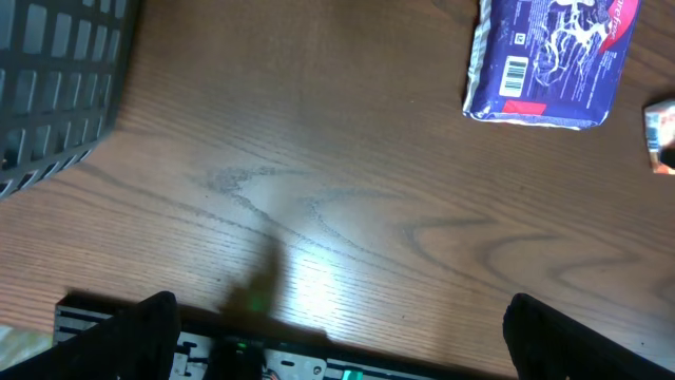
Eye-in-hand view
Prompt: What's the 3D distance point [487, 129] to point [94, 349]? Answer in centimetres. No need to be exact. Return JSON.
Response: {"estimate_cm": 37}

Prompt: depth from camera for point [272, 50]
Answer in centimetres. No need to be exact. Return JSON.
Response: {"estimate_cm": 33}

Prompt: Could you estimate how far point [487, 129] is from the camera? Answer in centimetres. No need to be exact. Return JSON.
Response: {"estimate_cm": 36}

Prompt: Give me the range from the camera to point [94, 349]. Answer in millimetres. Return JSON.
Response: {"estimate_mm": 64}

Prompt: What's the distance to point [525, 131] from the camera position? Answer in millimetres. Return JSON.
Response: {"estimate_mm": 366}

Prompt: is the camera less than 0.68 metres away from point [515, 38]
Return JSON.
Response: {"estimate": true}

